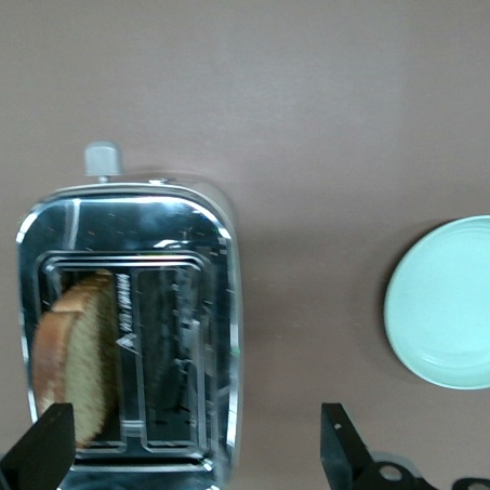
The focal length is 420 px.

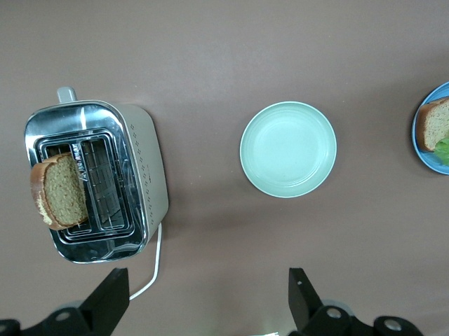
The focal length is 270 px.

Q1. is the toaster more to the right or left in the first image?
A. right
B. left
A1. B.

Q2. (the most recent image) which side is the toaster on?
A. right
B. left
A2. B.

